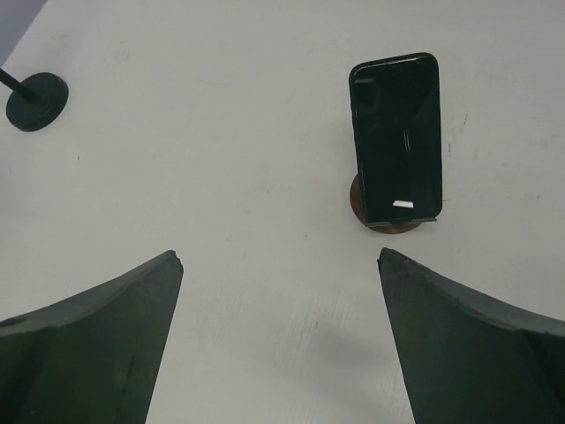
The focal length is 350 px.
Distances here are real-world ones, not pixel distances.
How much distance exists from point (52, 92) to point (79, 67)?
0.221ft

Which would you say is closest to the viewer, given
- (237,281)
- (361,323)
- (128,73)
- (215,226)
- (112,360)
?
(112,360)

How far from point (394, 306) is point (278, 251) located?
284mm

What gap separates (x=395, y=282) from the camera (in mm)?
128

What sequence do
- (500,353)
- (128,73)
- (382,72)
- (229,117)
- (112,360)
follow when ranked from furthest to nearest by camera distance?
(128,73), (229,117), (382,72), (112,360), (500,353)

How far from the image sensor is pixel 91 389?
80mm

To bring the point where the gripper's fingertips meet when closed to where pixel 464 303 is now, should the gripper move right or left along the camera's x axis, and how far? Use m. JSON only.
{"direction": "right", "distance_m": 0.047}

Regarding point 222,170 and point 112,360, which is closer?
point 112,360

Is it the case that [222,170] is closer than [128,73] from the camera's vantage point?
Yes

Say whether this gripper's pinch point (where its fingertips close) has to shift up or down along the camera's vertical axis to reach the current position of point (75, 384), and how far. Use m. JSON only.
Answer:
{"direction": "down", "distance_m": 0.019}

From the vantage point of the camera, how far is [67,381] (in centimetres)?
7.2

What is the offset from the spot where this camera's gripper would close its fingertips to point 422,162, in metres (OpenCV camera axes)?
(0.128, -0.067, 0.164)

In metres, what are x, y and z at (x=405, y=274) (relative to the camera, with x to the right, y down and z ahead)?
(0.042, 0.020, 0.118)

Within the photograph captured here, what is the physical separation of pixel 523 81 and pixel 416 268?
42.7 centimetres

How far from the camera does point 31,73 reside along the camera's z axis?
0.629 meters

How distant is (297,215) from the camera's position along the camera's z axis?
0.420 m

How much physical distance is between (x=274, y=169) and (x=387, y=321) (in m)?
0.228

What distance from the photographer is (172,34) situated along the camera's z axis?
0.576 metres

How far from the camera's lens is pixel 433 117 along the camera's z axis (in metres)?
0.300

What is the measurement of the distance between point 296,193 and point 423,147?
0.547 feet

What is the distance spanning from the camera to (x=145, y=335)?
111mm

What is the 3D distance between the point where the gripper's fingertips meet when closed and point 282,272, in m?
0.256

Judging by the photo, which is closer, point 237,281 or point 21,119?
point 237,281

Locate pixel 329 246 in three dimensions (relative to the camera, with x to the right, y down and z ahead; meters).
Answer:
(0.053, 0.034, 0.399)

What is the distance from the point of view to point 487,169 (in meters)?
0.388

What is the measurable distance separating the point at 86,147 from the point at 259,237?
329 mm

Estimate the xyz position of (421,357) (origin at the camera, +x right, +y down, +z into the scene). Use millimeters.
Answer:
(42, 43, 105)
